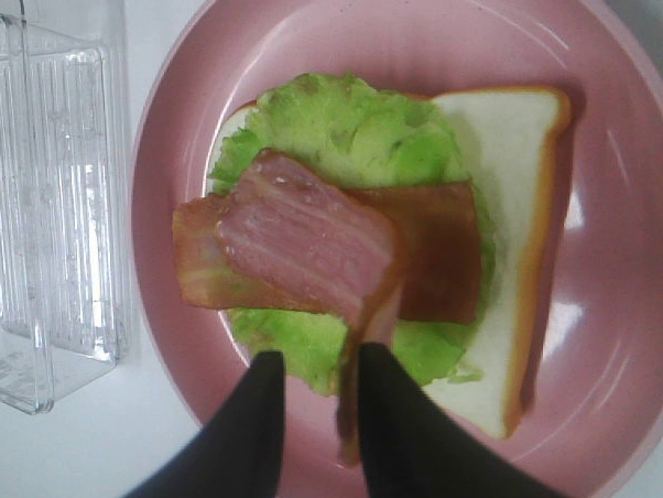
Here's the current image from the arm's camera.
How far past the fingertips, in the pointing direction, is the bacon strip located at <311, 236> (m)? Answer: 0.082
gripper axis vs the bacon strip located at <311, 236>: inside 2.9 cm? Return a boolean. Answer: true
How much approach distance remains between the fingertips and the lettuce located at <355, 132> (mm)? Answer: 86
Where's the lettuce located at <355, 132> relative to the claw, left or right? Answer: right
